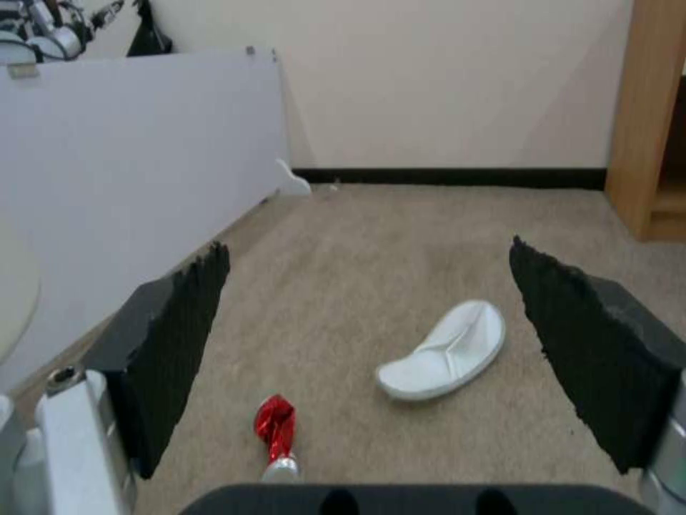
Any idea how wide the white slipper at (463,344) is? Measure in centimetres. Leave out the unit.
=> 9.5
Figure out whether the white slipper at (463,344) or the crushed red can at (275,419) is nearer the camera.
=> crushed red can
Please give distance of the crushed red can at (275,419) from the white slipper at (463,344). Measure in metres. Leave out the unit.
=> 0.312
